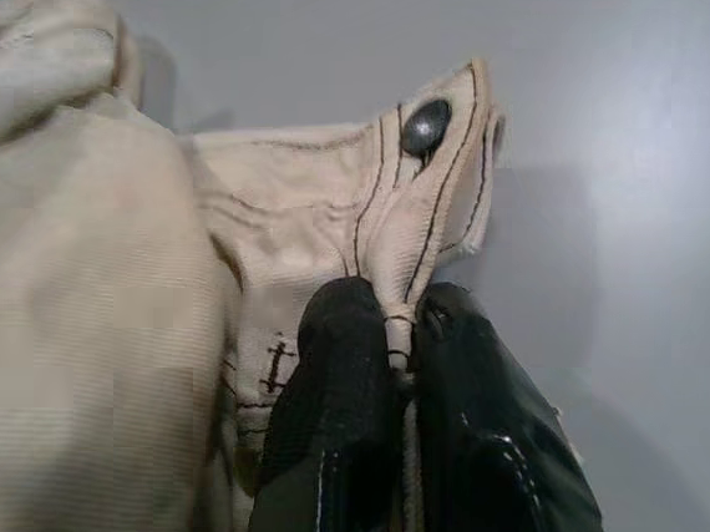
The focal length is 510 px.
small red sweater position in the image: not in view
